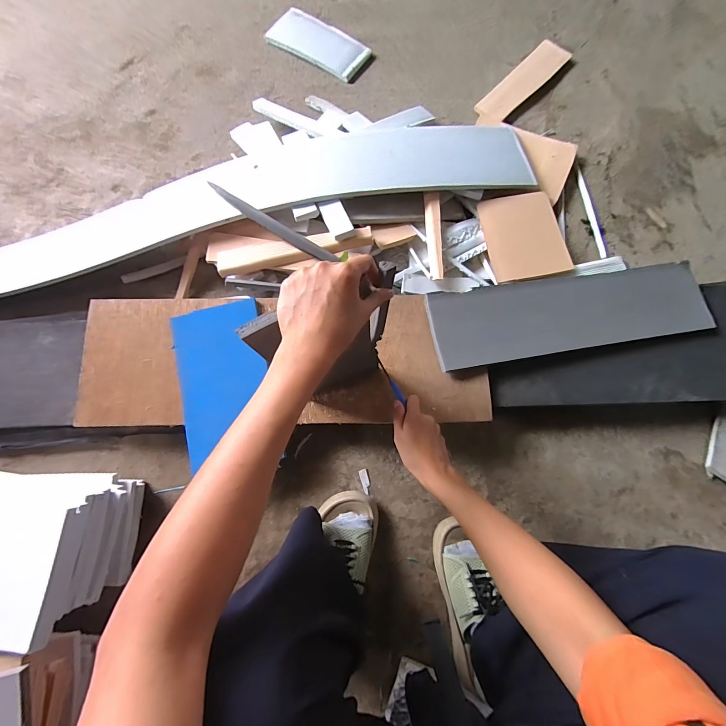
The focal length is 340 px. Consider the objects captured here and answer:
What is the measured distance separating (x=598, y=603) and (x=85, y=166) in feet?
3.773

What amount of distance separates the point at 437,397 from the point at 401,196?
1.349ft

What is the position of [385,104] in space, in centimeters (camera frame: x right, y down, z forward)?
(5.3, -61.3, 80.6)

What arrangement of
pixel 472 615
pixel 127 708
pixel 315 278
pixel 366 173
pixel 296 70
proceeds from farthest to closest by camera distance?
1. pixel 296 70
2. pixel 366 173
3. pixel 472 615
4. pixel 315 278
5. pixel 127 708

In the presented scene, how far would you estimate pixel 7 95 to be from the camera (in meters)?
0.807

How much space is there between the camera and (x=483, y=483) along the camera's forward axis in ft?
1.990

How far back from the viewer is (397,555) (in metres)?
0.576

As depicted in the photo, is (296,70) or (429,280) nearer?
(429,280)

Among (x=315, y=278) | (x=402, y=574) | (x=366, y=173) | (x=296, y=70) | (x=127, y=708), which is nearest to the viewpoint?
(x=127, y=708)

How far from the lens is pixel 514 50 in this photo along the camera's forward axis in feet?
2.815

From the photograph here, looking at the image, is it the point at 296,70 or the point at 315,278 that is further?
the point at 296,70

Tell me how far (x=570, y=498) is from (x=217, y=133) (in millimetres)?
1055

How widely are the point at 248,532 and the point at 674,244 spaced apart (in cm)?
96.3

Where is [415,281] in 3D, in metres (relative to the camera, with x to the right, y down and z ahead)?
(0.099, -0.153, 0.643)

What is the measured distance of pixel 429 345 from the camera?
1.948ft

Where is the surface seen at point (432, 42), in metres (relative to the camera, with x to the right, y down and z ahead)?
(0.179, -0.829, 0.879)

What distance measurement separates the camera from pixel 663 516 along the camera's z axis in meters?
0.588

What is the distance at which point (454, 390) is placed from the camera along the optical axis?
574 millimetres

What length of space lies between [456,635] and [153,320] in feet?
2.384

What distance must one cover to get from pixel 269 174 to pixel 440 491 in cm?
61.4

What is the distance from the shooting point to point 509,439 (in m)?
0.619

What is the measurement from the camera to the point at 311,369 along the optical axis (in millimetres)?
271

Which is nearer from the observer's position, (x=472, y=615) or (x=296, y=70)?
(x=472, y=615)
